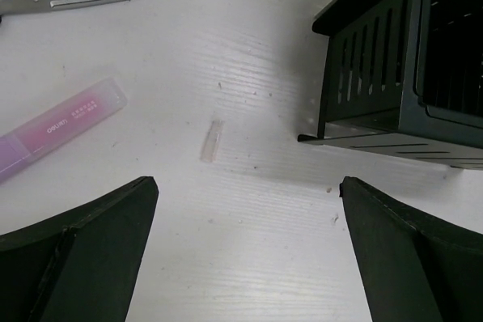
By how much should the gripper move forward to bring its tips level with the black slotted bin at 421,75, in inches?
1.7 inches
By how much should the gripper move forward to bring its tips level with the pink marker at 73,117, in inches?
2.8 inches
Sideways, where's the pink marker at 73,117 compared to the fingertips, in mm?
left 124 millimetres
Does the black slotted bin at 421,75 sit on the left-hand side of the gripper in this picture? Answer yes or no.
no
